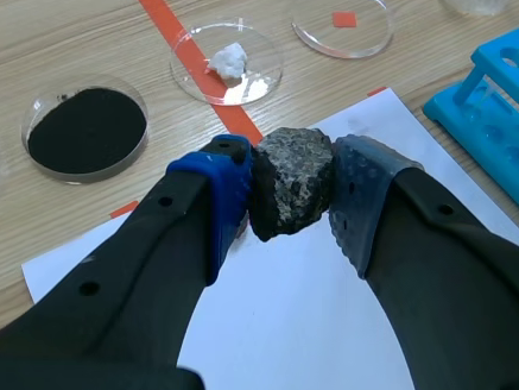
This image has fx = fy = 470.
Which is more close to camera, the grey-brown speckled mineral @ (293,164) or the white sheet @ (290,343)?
the grey-brown speckled mineral
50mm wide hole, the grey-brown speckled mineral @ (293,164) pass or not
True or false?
true
